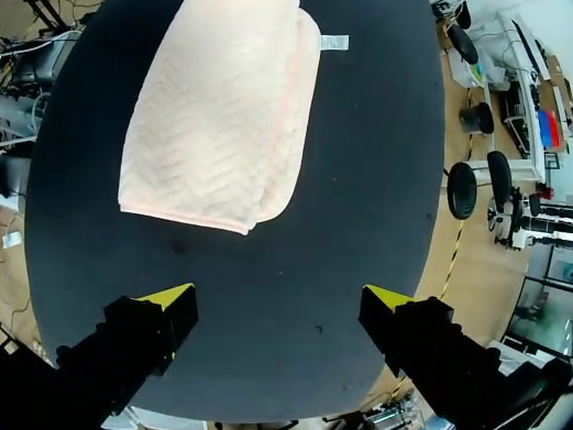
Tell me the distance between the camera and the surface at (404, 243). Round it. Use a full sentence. The distance between the lens and the surface at (404, 243) is 14 in.
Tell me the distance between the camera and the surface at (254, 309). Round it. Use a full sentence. The distance between the lens and the surface at (254, 309) is 11 in.
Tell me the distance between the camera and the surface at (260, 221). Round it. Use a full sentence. The distance between the lens and the surface at (260, 221) is 11 in.
